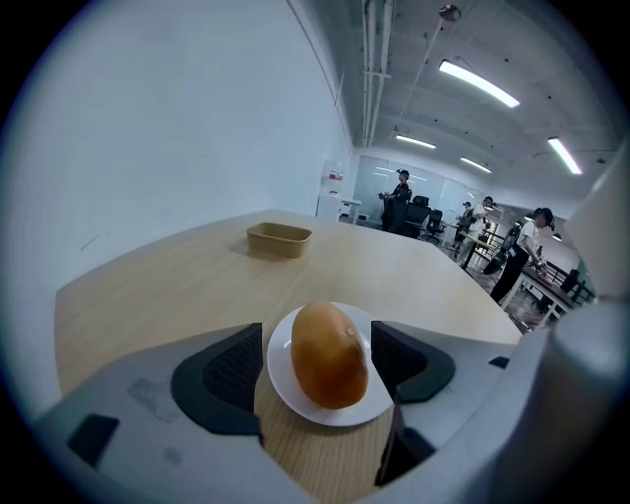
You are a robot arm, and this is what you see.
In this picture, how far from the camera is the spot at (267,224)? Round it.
about 0.4 m
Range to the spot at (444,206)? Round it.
about 3.7 m
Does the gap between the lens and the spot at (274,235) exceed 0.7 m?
no
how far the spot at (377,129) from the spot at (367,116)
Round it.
about 1.6 m
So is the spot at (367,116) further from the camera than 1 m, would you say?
yes
